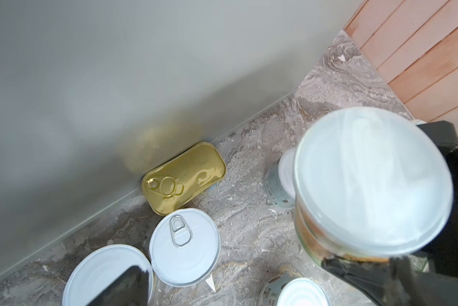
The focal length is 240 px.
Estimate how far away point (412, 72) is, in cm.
61.5
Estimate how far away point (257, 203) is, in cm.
37.5
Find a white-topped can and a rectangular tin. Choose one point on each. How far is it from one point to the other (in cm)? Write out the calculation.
White-topped can: pixel (185, 241), depth ≈ 27.1 cm
Rectangular tin: pixel (182, 177), depth ≈ 30.6 cm
Difference across the image ≈ 6.2 cm
Depth difference = 30.6 − 27.1 = 3.5 cm
Straight-line distance = √(difference across the image² + depth difference²) = √(6.2² + 3.5²) = 7.1 cm
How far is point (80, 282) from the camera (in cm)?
22.8
